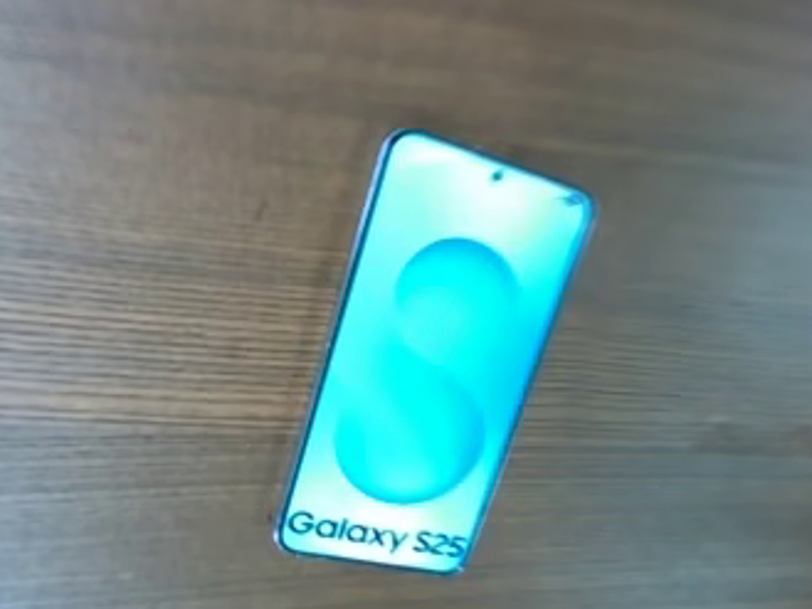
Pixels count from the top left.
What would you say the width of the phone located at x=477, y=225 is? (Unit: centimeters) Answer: 6.8
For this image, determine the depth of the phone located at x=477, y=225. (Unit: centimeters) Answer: 24.9
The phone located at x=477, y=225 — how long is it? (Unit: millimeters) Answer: 143
